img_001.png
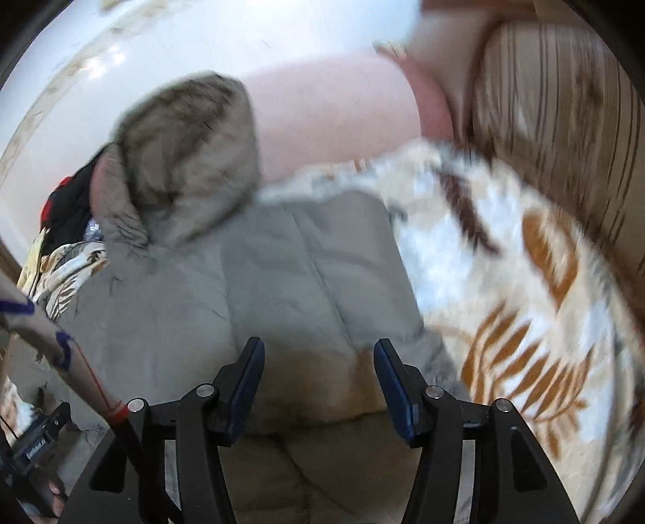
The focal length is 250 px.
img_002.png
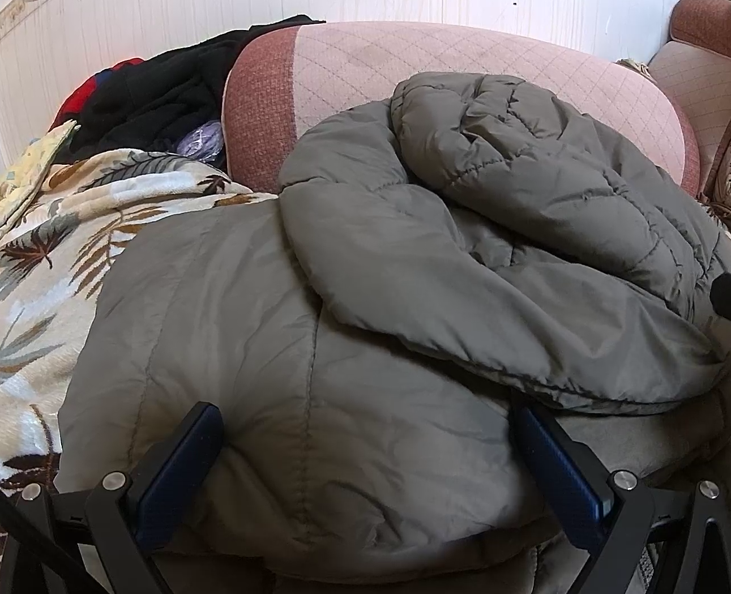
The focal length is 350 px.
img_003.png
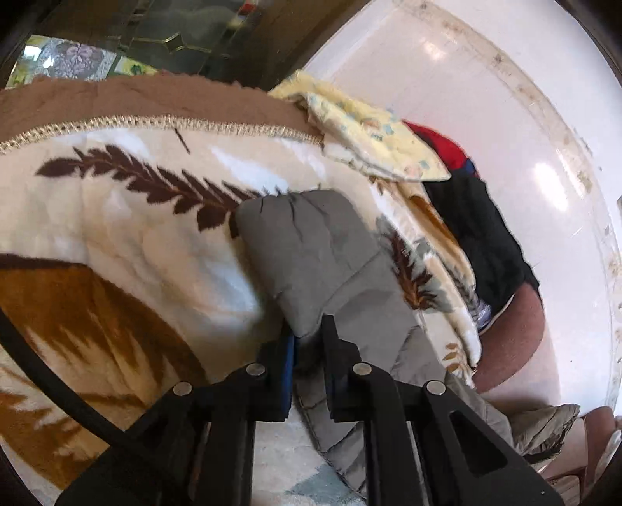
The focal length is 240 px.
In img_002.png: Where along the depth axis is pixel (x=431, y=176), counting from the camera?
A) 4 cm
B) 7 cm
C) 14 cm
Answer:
C)
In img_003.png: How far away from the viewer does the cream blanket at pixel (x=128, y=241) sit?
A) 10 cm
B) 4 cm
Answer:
A)
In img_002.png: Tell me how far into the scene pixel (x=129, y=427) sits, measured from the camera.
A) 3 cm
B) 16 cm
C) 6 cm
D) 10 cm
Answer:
D)
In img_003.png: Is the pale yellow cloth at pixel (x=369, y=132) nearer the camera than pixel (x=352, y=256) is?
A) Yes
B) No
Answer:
B)
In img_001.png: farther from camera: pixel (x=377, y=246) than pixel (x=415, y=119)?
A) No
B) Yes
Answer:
A)
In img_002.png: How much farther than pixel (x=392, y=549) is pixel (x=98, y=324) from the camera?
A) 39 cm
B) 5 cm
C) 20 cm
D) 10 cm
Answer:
B)
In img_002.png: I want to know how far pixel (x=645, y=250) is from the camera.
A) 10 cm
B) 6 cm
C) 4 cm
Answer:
A)
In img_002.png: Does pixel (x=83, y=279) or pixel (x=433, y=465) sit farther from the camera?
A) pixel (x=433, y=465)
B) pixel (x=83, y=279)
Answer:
B)
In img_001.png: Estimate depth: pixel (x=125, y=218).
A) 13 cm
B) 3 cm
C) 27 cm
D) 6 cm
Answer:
C)
